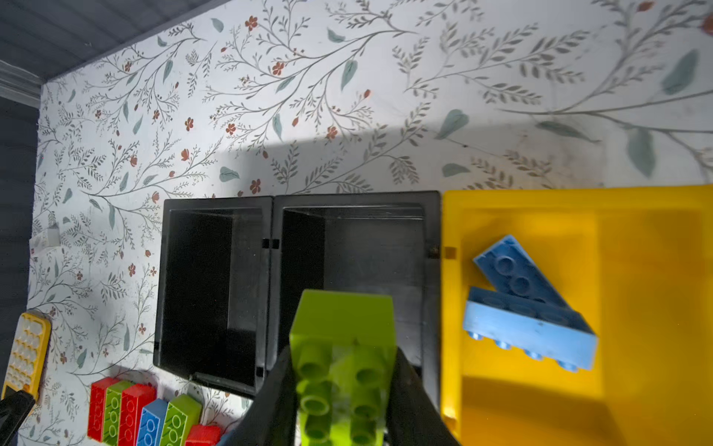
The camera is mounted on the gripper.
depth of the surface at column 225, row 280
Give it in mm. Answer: approx. 285 mm
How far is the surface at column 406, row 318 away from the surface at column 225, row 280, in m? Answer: approx. 0.201 m
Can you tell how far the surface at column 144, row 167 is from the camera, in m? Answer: approx. 0.356 m
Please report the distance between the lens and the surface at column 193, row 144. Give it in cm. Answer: approx. 32.8 cm
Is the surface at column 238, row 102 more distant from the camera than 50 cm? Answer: nope
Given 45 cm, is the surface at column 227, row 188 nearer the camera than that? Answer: yep
